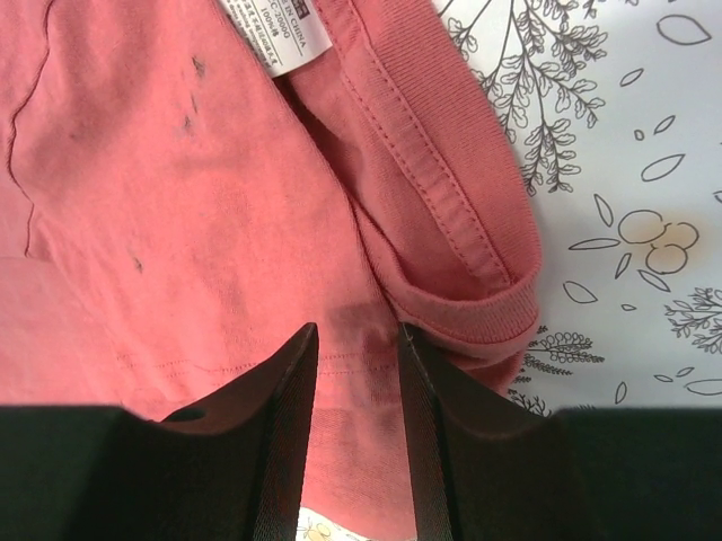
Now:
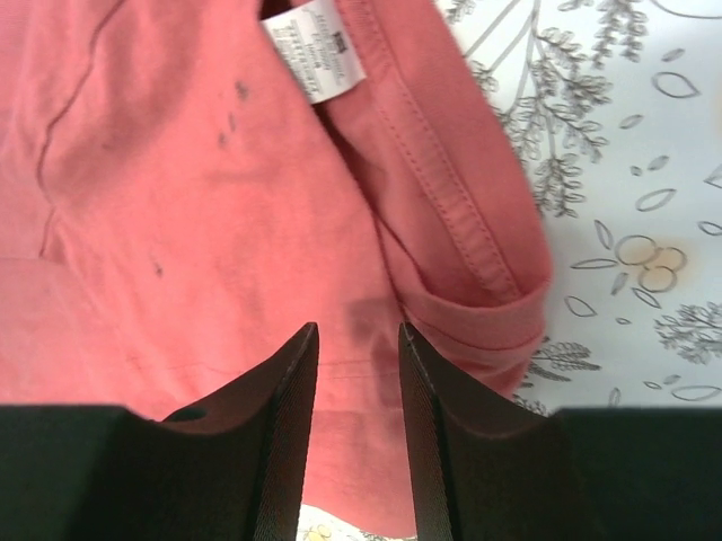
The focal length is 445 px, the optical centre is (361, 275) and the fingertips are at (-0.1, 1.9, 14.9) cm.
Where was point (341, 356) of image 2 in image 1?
[327, 350]
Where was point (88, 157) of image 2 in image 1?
[57, 148]
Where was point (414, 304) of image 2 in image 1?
[398, 295]
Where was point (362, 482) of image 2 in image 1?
[353, 483]
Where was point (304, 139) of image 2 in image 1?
[268, 117]
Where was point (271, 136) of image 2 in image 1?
[234, 116]
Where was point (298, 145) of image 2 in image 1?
[263, 125]
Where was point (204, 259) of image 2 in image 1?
[182, 252]
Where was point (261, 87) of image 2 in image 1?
[217, 61]
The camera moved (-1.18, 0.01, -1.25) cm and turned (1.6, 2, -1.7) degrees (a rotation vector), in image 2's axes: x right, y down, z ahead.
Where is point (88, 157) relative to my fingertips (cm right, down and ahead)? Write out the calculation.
In image 1: (57, 148)
Lens distortion: small
With the camera's turn undone = (57, 148) rotated by (-1.6, -2, 1.7) degrees = (40, 149)
Disparity in x = 40 - 88 = -48 px
Pixels from centre = 40 - 361 = -321 px
Depth = (focal length * move right - pixels from centre * move ahead) / disparity = (445 * (-1.18) - (-321) * (-1.25)) / (-48) = (-525.1 - 401.25) / (-48) = -926.35 / (-48) = 19.3 cm
Right of the camera ~ -12.0 cm
Down from the camera ~ -5.2 cm
From the fingertips = (right, down, depth) - fingertips = (-12.0, -5.2, 19.3) - (-0.1, 1.9, 14.9) = (-11.9, -7.1, 4.4) cm
Between the fingers? no
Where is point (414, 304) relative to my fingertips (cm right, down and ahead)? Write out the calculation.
In image 1: (398, 295)
Lens distortion: small
With the camera's turn undone = (398, 295) rotated by (-1.6, -2, 1.7) degrees = (382, 308)
Disparity in x = 382 - 414 = -32 px
Pixels from centre = 382 - 361 = 21 px
Depth = (focal length * move right - pixels from centre * move ahead) / disparity = (445 * (-1.18) - 21 * (-1.25)) / (-32) = (-525.1 - (-26.25)) / (-32) = -498.85 / (-32) = 15.6 cm
Right of the camera = (x - centre x) * depth / focal length = (414 - 361) * 15.6 / 445 = 1.9 cm
Down from the camera = (y - centre y) * depth / focal length = (304 - 275) * 15.6 / 445 = 1.0 cm
From the fingertips = (right, down, depth) - fingertips = (1.9, 1.0, 15.6) - (-0.1, 1.9, 14.9) = (2.0, -0.9, 0.7) cm
Between the fingers? maybe
